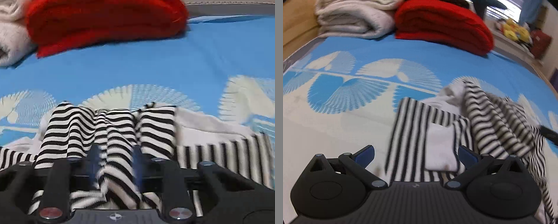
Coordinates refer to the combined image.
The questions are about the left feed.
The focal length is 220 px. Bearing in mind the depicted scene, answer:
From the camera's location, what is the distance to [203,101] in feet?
1.30

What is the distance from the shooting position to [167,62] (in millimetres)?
549

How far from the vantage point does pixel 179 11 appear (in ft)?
2.15

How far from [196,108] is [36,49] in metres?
0.70

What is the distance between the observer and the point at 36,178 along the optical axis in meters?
0.08

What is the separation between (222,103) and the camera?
382 millimetres

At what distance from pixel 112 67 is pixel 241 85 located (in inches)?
12.82

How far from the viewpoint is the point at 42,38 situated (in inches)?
28.47

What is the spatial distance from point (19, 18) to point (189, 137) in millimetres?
772

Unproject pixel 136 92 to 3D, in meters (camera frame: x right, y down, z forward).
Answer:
(-0.001, -0.039, 0.454)

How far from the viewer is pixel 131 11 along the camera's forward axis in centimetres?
64.0

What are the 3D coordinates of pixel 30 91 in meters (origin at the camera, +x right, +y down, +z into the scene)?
(-0.283, -0.054, 0.537)

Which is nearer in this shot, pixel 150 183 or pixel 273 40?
pixel 150 183

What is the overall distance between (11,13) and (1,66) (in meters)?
0.22

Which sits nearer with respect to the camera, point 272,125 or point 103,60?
point 272,125

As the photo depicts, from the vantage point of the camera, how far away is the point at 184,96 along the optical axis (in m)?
0.42

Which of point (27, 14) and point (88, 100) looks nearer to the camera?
point (88, 100)

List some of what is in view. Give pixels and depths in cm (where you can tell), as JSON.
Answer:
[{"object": "folded red blanket", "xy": [107, 6], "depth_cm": 63.4}, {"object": "striped shirt", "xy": [107, 133]}, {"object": "bed", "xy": [250, 54], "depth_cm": 52.3}]
